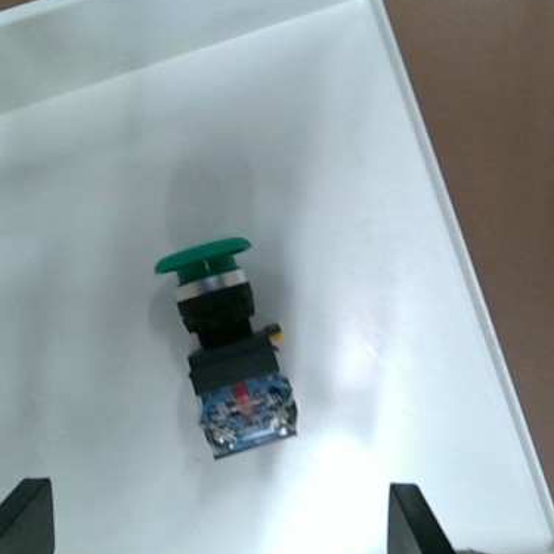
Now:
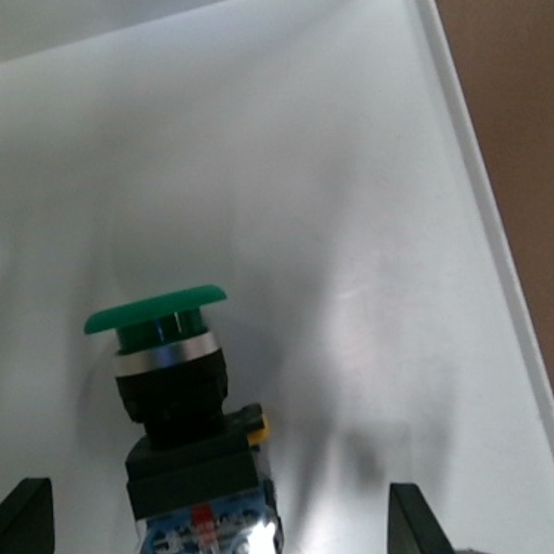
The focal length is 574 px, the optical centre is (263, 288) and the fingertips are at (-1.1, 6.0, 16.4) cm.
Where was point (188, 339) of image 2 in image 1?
[226, 272]
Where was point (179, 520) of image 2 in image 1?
[225, 395]
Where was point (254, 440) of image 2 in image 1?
[274, 341]
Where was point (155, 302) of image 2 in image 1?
[201, 249]
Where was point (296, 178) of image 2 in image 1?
[295, 162]
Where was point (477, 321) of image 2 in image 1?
[433, 260]
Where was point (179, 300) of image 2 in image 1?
[218, 248]
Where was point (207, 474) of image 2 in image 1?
[243, 363]
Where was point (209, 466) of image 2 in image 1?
[244, 357]
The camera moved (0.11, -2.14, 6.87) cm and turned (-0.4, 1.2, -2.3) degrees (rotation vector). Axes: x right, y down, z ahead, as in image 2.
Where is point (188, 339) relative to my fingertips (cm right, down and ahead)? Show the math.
Same point in image 1: (226, 272)
Lens distortion: small
With the camera's turn undone = (226, 272) rotated by (0.4, -1.2, 2.3) degrees = (215, 266)
Disparity in y = 266 - 339 = -73 px
Pixels from centre = 266 - 288 = -22 px
Depth = (focal length · move down - pixels from centre · move ahead) / disparity = (574 · (-2.14) - (-22) · 6.87) / (-73) = (-1228.36 - (-151.14)) / (-73) = -1077.22 / (-73) = 14.8 cm
Right of the camera = (x - centre x) · depth / focal length = (188 - 263) · 14.8 / 574 = -1.9 cm
Down from the camera = (y - centre y) · depth / focal length = (339 - 288) · 14.8 / 574 = 1.3 cm
From the fingertips = (right, down, depth) - fingertips = (-1.9, 1.3, 14.8) - (-1.1, 6.0, 16.4) = (-0.8, -4.7, -1.6) cm
Is that point where the fingertips would close? no
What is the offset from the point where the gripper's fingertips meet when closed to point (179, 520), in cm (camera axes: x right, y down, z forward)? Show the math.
Same point in image 1: (225, 395)
Lens distortion: small
With the camera's turn undone = (225, 395) rotated by (0.4, -1.2, 2.3) degrees = (209, 389)
Disparity in y = 389 - 520 = -131 px
Pixels from centre = 389 - 288 = 101 px
Depth = (focal length · move down - pixels from centre · move ahead) / disparity = (574 · (-2.14) - 101 · 6.87) / (-131) = (-1228.36 - 693.87) / (-131) = -1922.23 / (-131) = 14.7 cm
Right of the camera = (x - centre x) · depth / focal length = (179 - 263) · 14.7 / 574 = -2.2 cm
Down from the camera = (y - centre y) · depth / focal length = (520 - 288) · 14.7 / 574 = 5.9 cm
From the fingertips = (right, down, depth) - fingertips = (-2.2, 5.9, 14.7) - (-1.1, 6.0, 16.4) = (-1.1, -0.1, -1.7) cm
Is that point where the fingertips would close? yes
